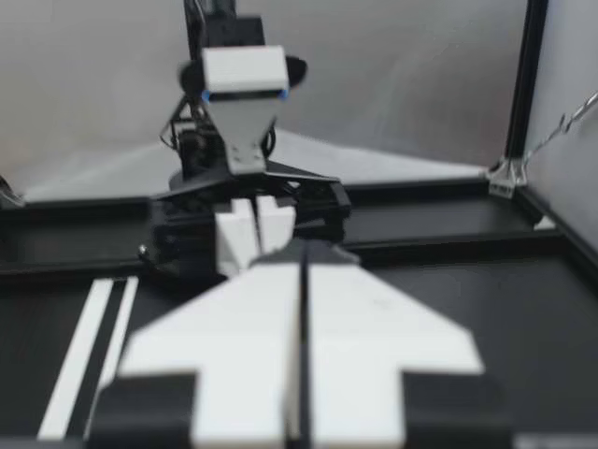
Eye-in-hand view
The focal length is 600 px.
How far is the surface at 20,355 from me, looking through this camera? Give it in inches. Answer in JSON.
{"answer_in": 20.8}

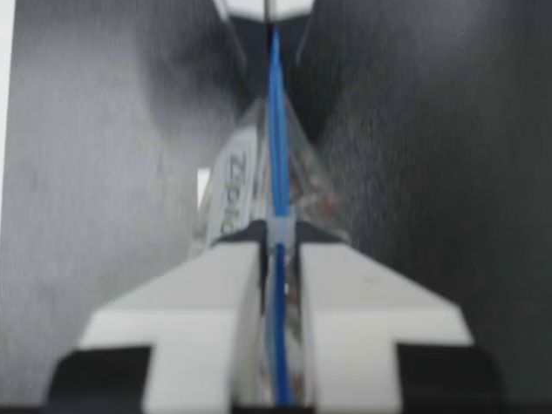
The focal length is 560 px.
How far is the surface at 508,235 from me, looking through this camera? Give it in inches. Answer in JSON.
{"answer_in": 12.0}

